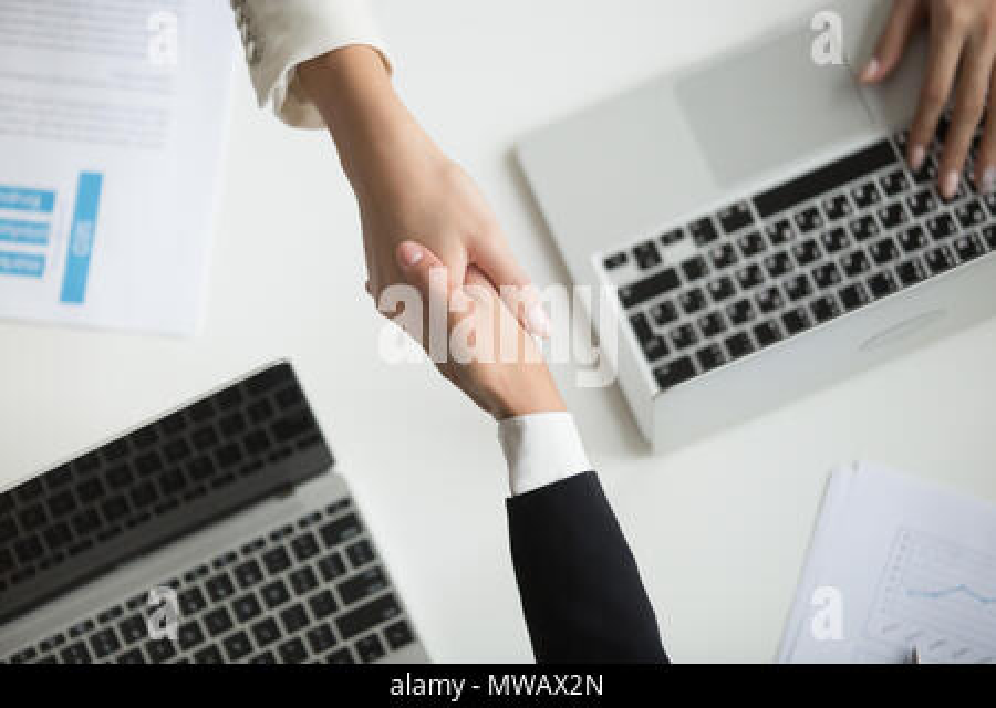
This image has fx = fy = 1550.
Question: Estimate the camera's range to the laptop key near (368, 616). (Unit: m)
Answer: 1.094

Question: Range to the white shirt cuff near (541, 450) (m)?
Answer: 1.010

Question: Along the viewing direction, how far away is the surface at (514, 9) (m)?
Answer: 1.209

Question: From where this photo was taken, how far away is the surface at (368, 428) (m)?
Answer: 1.164

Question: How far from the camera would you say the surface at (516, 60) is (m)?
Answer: 1.201

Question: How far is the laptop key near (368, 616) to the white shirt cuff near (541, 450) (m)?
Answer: 0.191

